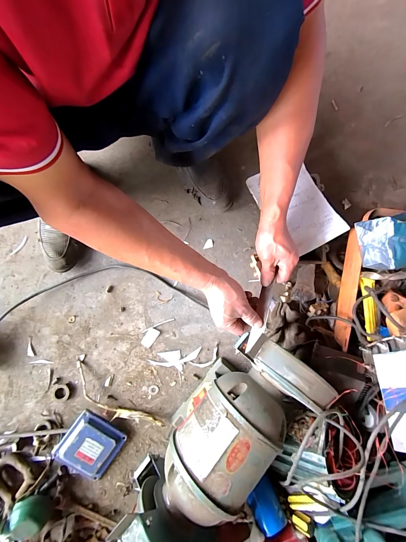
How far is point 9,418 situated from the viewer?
52.4 cm

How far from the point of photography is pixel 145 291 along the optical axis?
0.572 m

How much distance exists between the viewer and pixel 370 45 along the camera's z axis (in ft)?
2.346

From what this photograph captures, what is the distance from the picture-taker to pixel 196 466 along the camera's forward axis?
0.329 meters

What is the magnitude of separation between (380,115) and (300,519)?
0.955 meters

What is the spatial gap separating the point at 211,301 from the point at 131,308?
248 millimetres

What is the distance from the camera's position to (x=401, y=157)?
0.659m

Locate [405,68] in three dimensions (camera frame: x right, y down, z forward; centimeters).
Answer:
(60.8, -60.9, 71.4)

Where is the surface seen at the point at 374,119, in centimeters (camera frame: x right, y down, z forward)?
(48.4, -42.8, 67.3)

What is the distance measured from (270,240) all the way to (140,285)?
0.325 metres

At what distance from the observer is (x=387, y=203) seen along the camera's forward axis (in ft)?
2.051

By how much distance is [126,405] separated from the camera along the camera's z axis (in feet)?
1.726

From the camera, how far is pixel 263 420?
1.113ft

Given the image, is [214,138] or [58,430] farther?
[58,430]

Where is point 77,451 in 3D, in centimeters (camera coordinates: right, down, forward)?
(-25.3, 36.5, 48.1)

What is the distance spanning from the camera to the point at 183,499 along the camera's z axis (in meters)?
0.324

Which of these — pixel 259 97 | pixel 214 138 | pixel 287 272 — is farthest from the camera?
pixel 287 272

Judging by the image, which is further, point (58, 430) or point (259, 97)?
point (58, 430)

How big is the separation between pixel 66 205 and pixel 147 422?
47.5 centimetres

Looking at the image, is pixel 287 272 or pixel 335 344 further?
pixel 335 344

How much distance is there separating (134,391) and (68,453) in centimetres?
16.2

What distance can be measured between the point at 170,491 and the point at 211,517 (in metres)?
0.066

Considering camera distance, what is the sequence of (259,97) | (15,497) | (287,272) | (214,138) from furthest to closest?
(15,497), (287,272), (214,138), (259,97)
